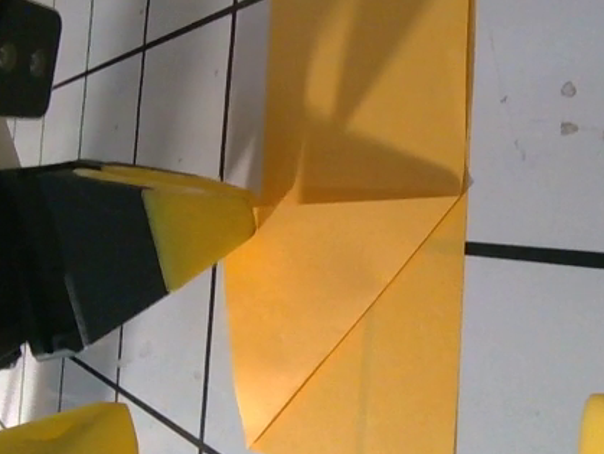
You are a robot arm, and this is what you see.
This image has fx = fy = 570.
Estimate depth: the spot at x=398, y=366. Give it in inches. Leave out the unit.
6.9
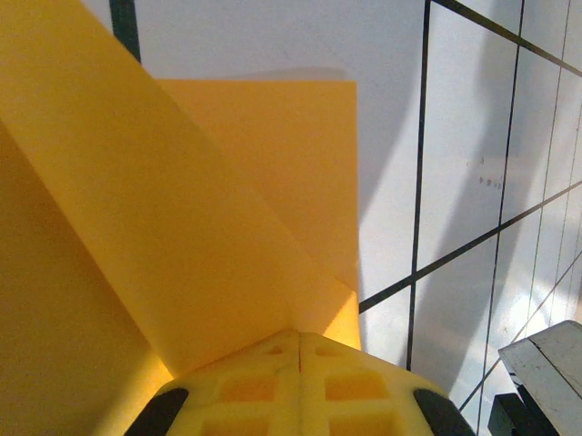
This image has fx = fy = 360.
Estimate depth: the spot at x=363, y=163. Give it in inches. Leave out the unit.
4.2
